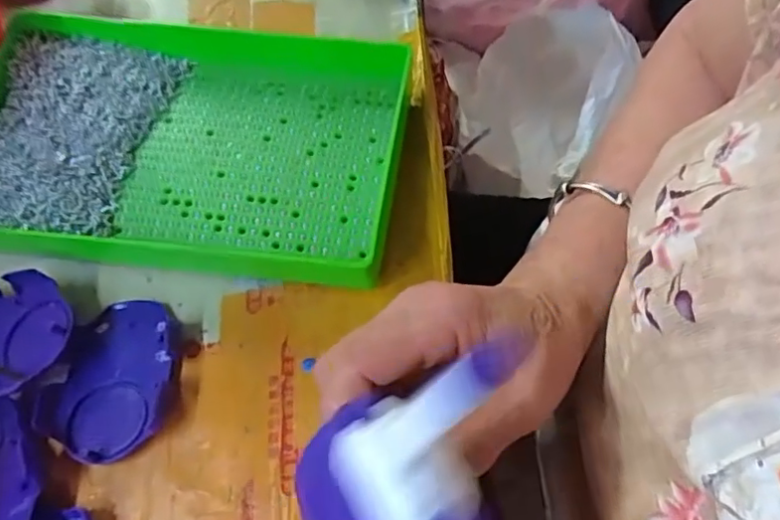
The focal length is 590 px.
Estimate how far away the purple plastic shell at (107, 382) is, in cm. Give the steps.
Endpoints: (111, 304), (111, 463)
True span ≈ 8.2 cm
Span in the image = 463 - 304 = 159 px
Depth = focal length * true span / span in the image = 590 * 8.2 / 159 = 30.4 cm
